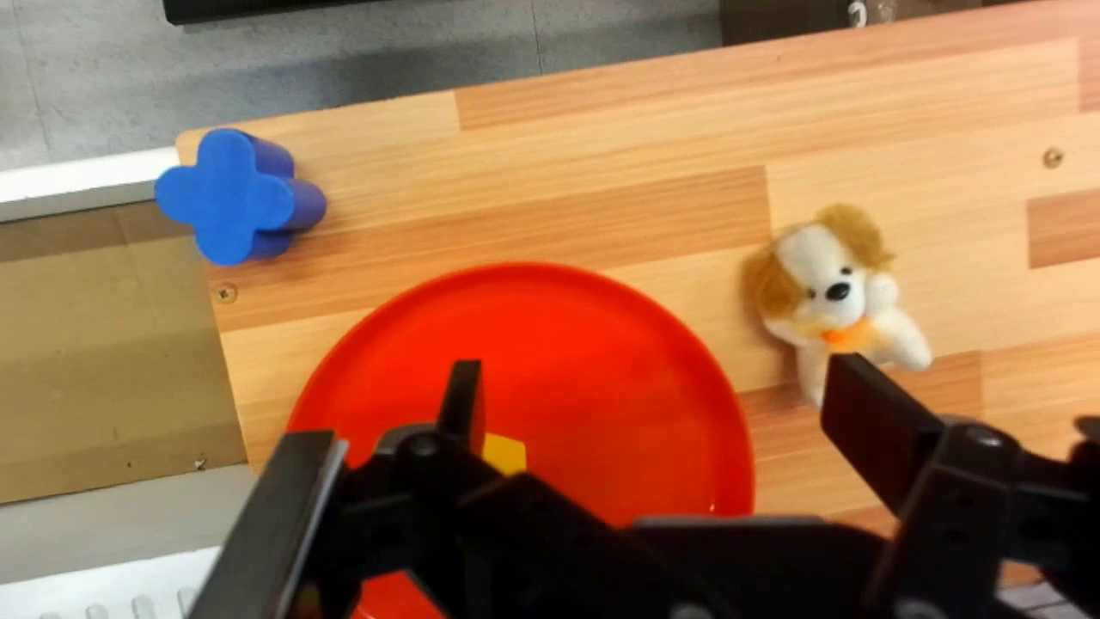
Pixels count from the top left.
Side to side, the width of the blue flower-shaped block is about 5 cm.
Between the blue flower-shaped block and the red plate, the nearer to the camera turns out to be the blue flower-shaped block.
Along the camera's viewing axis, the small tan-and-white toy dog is 22 cm out.
